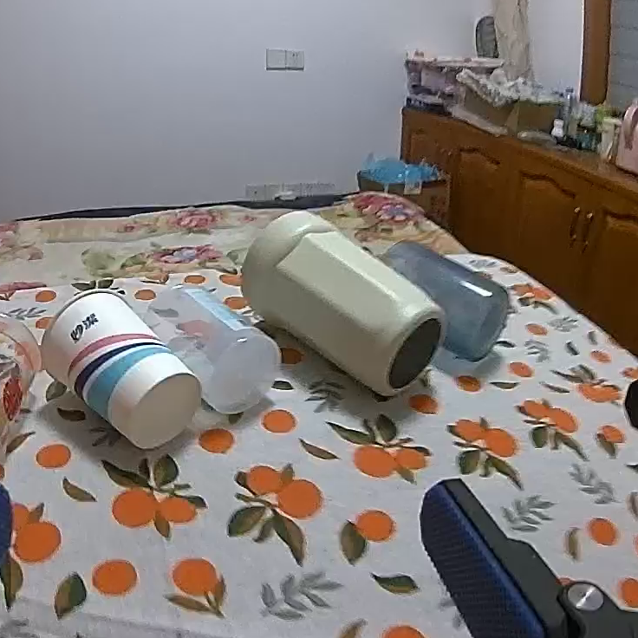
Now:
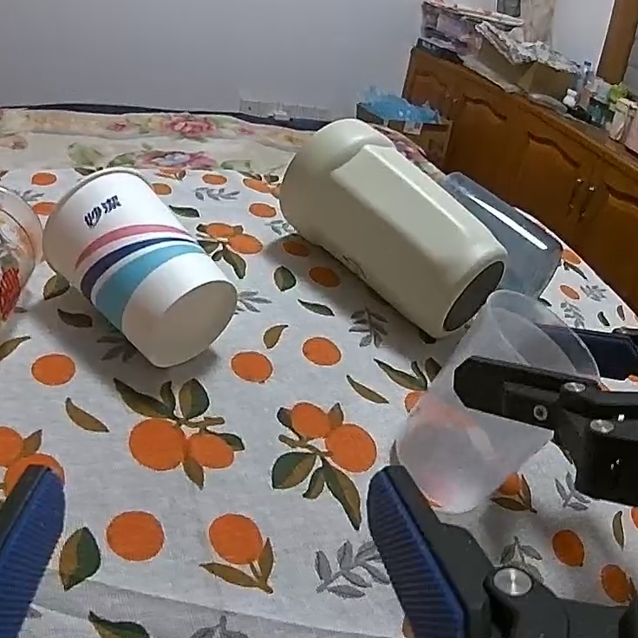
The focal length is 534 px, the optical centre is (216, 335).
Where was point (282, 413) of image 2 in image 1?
[239, 475]
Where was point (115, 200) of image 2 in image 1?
[93, 317]
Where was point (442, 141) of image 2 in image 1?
[444, 196]
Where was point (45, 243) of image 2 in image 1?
[42, 355]
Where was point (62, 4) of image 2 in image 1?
[64, 113]
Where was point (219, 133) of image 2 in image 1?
[224, 224]
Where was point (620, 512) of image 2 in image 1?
[575, 528]
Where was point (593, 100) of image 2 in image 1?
[580, 126]
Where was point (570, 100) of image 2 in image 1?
[559, 131]
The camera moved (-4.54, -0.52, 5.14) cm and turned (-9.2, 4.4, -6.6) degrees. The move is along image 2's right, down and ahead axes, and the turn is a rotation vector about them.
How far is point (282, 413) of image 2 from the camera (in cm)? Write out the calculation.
Same point in image 1: (239, 475)
Lens distortion: small
With the camera's turn undone = (239, 475) rotated by (9.2, -4.4, 6.6) degrees = (187, 386)
Disparity in x = 187 − 282 = -95 px
Pixels from centre = 187 − 216 = -29 px
Depth = (focal length × move right − pixels from centre × move ahead) / disparity = (534 × (-4.54) − (-29) × 5.14) / (-95) = (-2424.36 − (-149.06)) / (-95) = -2275.3 / (-95) = 24.0 cm
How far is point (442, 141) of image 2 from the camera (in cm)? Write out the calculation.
Same point in image 1: (444, 196)
Lens distortion: too large to triangulate
Depth by eye ≈ 185.1 cm
